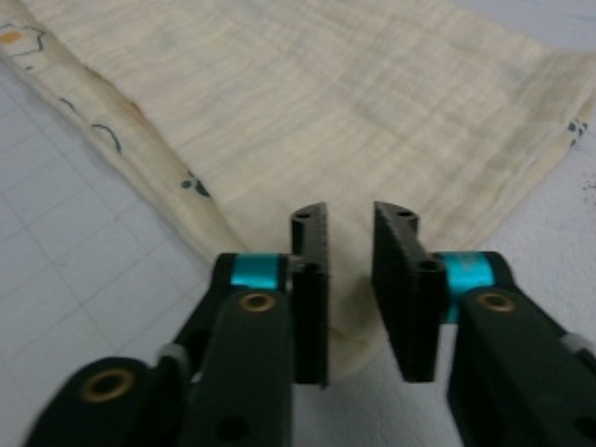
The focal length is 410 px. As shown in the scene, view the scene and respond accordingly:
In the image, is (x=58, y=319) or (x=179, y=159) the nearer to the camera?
(x=58, y=319)

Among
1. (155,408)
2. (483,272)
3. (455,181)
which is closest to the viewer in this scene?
(155,408)

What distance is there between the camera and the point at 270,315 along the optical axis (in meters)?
0.061

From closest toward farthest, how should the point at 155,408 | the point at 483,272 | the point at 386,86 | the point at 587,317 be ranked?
the point at 155,408
the point at 483,272
the point at 587,317
the point at 386,86

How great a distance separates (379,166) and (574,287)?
0.226 ft

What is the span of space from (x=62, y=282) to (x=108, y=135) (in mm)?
60

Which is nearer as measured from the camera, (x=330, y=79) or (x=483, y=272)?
(x=483, y=272)

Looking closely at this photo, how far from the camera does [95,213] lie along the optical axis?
5.36 inches

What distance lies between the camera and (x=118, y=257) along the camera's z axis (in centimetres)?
12.7

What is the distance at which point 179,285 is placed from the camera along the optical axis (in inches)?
4.75

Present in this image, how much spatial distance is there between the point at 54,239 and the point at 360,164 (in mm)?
103

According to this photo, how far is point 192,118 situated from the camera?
6.06 inches

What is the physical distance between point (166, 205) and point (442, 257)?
0.305 ft

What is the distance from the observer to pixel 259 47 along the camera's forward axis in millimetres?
178

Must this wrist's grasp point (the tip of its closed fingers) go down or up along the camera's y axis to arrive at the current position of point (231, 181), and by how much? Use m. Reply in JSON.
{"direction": "up", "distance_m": 0.020}

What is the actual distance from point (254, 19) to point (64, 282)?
0.141 metres

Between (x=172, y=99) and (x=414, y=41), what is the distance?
10.5 cm

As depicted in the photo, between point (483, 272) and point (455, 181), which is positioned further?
point (455, 181)

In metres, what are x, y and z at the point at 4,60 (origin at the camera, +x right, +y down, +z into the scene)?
(-0.131, -0.073, 0.183)

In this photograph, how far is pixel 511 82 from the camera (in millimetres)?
157

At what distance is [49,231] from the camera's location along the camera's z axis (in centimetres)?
13.3

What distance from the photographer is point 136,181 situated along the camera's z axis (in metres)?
0.142

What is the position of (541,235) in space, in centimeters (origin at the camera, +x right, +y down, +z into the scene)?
(7.5, 0.4, 12.2)

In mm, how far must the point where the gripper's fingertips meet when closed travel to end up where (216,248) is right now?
36

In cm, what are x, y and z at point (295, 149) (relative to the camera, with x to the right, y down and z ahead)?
(-0.1, -2.6, 14.4)

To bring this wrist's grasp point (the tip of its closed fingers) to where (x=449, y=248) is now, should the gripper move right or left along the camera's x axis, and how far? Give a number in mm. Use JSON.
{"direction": "right", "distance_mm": 30}

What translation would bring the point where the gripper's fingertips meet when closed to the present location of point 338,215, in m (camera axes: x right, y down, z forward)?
(0.000, -0.009, 0.005)
